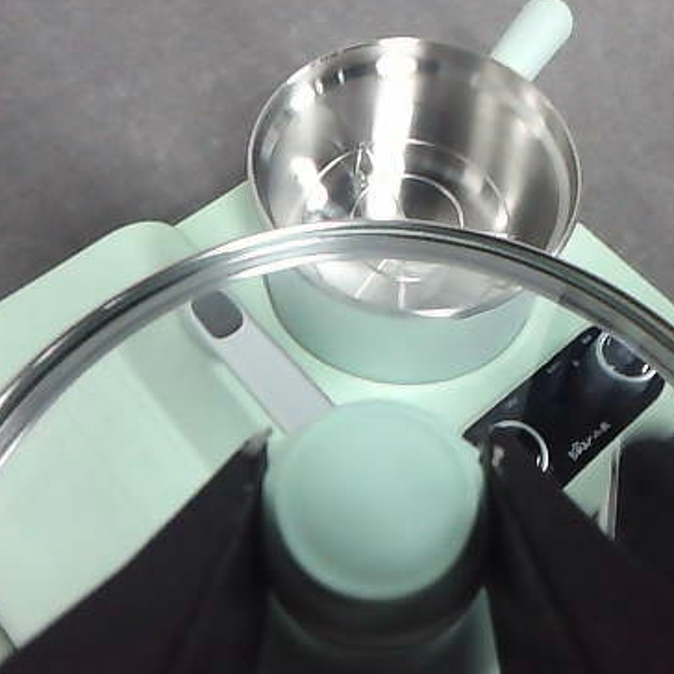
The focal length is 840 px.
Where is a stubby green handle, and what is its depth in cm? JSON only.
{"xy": [532, 32], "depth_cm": 47.1}
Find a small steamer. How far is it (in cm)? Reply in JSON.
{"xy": [417, 169], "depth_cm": 43.7}
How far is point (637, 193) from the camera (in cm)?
56.6
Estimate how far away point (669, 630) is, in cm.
7.3
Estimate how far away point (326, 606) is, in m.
0.100
